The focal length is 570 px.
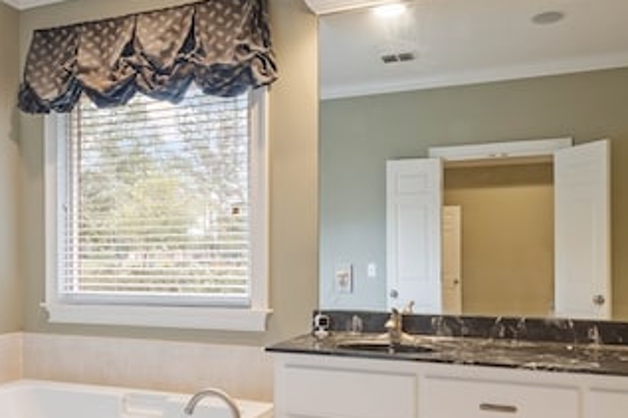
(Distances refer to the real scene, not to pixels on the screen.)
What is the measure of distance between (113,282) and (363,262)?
4.52 feet

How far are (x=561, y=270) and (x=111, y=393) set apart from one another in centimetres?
212

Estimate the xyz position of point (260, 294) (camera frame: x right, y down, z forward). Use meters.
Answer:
(-0.25, 0.41, 2.67)

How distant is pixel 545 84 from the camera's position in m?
2.45

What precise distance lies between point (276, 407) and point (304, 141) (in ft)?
3.94

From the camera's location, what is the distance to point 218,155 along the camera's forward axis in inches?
112

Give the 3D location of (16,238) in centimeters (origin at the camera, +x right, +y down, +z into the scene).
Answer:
(-164, 18, 314)

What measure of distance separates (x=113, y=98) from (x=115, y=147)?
291mm

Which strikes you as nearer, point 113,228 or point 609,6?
point 609,6

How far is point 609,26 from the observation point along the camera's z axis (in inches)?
92.8

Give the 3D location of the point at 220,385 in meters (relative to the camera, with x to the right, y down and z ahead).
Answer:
(-0.45, 0.86, 2.68)

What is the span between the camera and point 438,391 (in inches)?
74.2

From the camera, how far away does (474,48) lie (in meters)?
2.54

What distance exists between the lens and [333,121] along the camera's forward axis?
8.75 feet

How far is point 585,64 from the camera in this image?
241 centimetres

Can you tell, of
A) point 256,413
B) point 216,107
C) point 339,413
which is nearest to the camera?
point 339,413

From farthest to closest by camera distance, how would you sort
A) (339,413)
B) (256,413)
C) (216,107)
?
(216,107) > (256,413) > (339,413)

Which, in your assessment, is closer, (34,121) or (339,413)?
(339,413)

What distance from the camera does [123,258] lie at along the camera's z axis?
9.88 ft

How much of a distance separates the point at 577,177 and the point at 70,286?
2.58 metres

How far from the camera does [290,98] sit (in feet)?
8.86

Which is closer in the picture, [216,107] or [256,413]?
[256,413]

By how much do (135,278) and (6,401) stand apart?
33.9 inches
